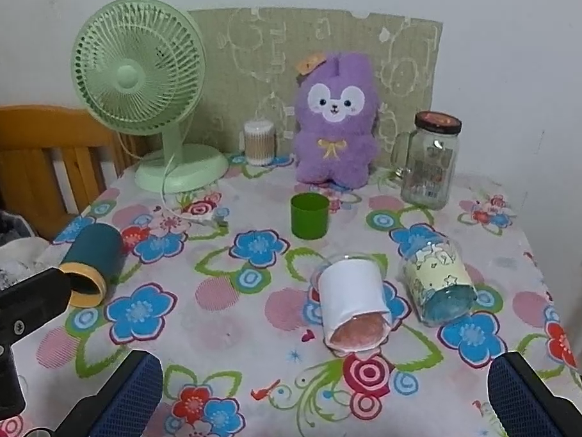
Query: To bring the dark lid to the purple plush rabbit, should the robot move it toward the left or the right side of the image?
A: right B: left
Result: B
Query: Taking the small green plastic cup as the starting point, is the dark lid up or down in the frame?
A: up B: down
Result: A
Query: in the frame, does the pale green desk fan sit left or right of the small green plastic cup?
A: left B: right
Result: A
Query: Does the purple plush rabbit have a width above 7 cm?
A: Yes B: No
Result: A
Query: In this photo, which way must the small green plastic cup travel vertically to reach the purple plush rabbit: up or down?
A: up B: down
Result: A
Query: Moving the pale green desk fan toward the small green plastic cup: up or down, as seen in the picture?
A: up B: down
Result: B
